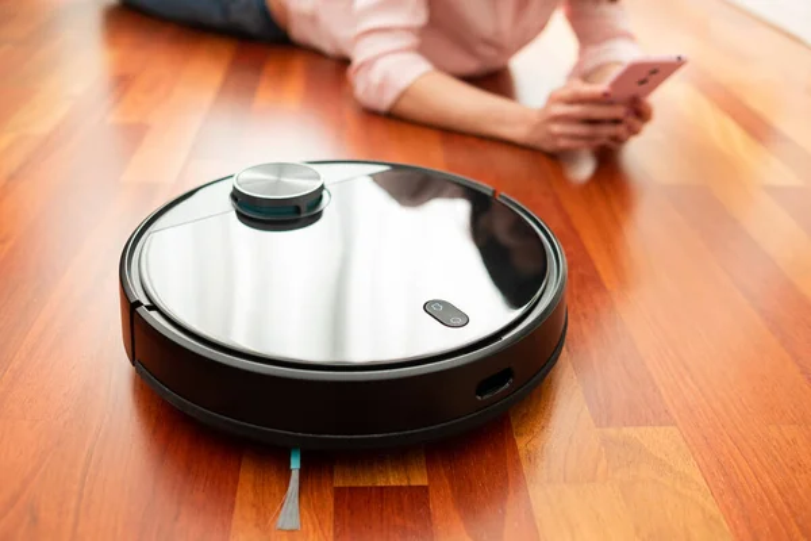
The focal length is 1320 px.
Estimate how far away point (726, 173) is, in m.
1.56
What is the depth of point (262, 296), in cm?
106.5
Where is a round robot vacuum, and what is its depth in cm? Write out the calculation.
Pixel: (343, 303)
Edges: (120, 303), (562, 303)
Span in the image = 562 - 120 = 442 px
Physical span ≈ 35.9 cm
Distance from the camera = focal length · physical span / span in the image = 1320 · 35.9 / 442 = 107.2 cm
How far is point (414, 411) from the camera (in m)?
1.01
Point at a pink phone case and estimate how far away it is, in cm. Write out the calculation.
Pixel: (644, 76)
Edges: (611, 92), (683, 57)
Span in the image = √((683 - 611)² + (92 - 57)²) = 80 px
Physical span ≈ 9.0 cm
Distance from the camera = focal length · physical span / span in the image = 1320 · 9.0 / 80 = 148.5 cm
